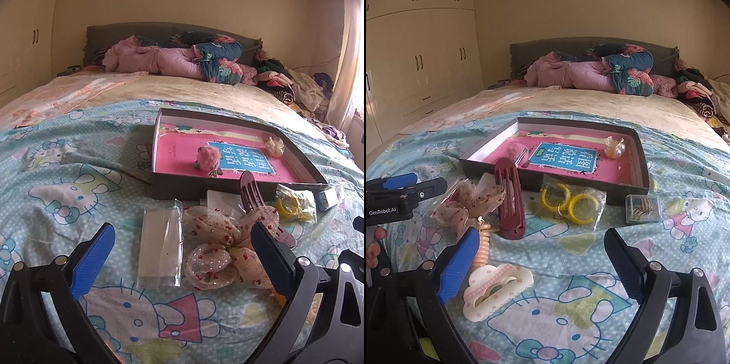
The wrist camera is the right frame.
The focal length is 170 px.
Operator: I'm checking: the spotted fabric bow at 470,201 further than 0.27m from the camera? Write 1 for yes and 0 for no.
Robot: 0
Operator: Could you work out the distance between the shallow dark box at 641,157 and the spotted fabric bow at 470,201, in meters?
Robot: 0.274m
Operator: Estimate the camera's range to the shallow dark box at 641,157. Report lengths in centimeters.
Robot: 26.0cm
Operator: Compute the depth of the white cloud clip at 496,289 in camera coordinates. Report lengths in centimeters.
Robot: 12.9cm
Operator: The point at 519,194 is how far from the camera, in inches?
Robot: 8.6in
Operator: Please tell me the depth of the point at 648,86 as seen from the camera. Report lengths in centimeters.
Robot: 92.6cm
